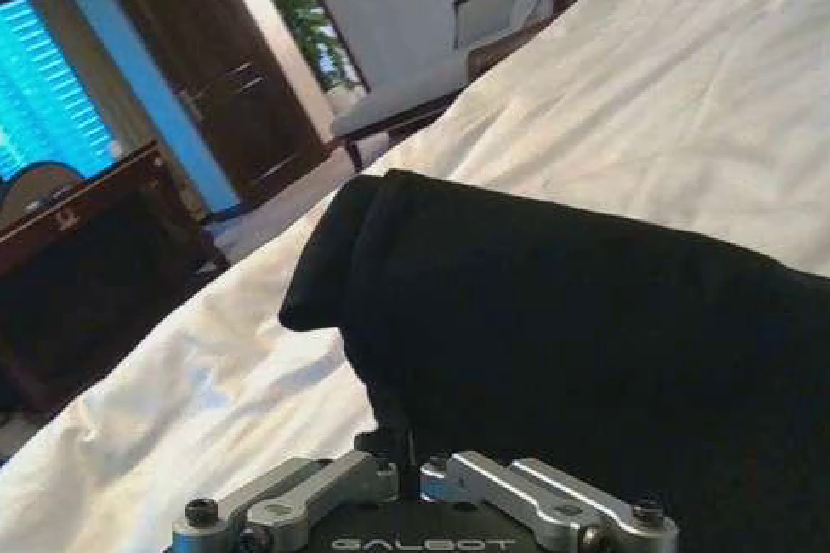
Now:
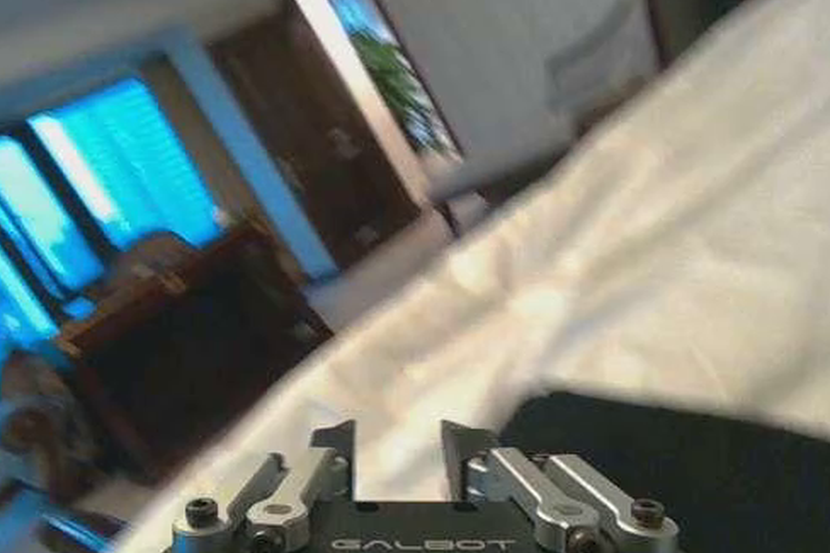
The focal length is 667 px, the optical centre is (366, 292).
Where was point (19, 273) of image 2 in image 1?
out of view
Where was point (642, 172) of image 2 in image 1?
[511, 119]
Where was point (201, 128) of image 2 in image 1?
[94, 53]
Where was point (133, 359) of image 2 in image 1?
[25, 298]
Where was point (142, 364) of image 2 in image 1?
[34, 303]
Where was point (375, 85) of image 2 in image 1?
[280, 15]
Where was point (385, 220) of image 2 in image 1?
[290, 156]
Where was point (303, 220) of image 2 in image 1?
[206, 154]
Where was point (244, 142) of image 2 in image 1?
[141, 69]
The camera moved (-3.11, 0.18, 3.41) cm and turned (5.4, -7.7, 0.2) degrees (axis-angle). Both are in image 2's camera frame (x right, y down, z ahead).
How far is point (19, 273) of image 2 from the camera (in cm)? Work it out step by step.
In image 1: out of view, so can't triangulate
Depth by eye ≈ 400.7 cm
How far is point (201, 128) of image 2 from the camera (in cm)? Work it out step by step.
In image 1: (94, 53)
Lens distortion: small
Without the rotation = (94, 53) rotated by (-5.4, 7.7, -0.2) degrees = (199, 131)
Shift in y = 131 - 128 = 3 px, too small to triangulate
Depth by eye ≈ 465.3 cm
